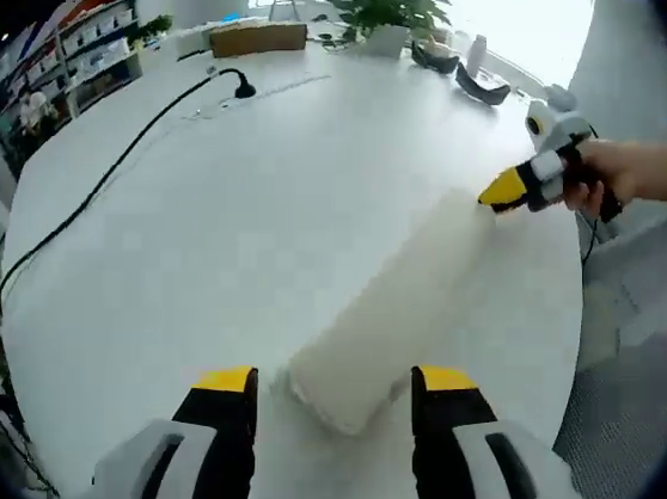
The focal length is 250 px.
Input: I want to know how far the surface at (285, 119) is from the camera.
Output: About 313 mm.
Input: How far away from the viewer does the surface at (524, 339) sit?
Output: Looks like 172 mm.
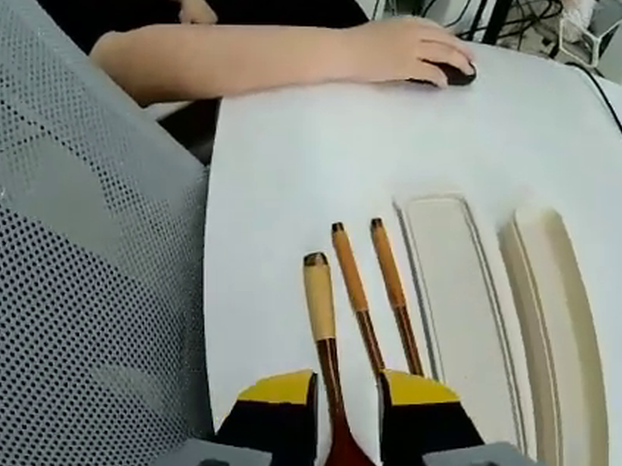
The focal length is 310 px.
Input: I want to know how far the surface at (390, 366) is from the camera.
Output: About 167 mm.
Input: How far away from the viewer does the surface at (252, 356) sit?
Output: Looks like 173 mm.
